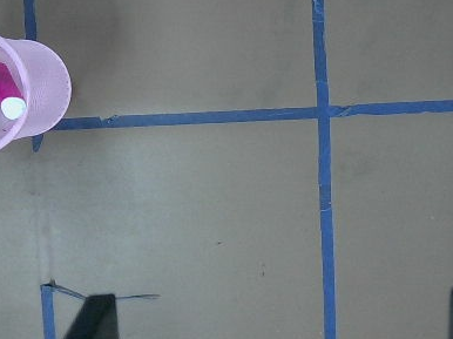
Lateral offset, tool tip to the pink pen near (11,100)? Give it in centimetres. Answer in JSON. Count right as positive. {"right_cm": -16.1}
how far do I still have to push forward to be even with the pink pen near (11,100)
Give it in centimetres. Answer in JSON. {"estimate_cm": 20.1}
